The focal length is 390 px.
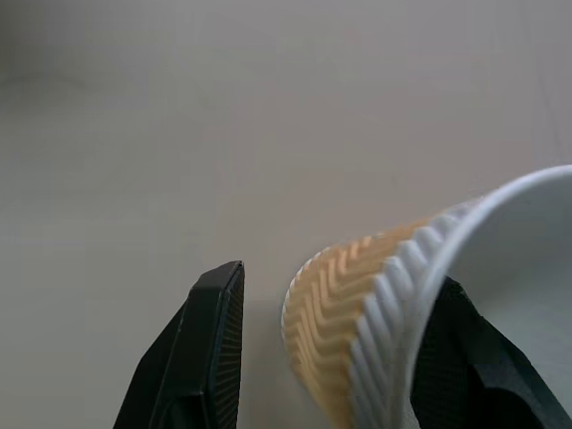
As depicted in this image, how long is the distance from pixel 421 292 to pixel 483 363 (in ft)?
0.046

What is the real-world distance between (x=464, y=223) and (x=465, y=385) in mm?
27

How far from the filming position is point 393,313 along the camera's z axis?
6.5cm

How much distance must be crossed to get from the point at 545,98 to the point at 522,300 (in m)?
0.132

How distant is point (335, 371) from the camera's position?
7.5 centimetres

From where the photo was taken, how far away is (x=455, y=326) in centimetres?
6.6

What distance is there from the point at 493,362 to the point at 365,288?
23mm

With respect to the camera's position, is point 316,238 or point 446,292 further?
point 316,238

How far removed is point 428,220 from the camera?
0.075 meters

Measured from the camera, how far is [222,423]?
6.5cm

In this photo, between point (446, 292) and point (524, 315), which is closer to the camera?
point (446, 292)

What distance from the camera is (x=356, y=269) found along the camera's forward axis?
80mm

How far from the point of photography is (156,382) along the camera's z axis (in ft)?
0.199

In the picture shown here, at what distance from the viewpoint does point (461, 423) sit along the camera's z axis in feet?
0.213

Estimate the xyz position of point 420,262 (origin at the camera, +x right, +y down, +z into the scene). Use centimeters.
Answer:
(2.3, 0.8, 6.8)

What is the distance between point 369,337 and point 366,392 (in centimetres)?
1.0

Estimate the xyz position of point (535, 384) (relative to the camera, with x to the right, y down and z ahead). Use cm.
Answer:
(3.9, 2.7, 6.2)

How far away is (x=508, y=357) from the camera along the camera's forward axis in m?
0.065

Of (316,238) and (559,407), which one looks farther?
(316,238)

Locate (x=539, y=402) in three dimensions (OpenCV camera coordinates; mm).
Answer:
(38, 28, 60)
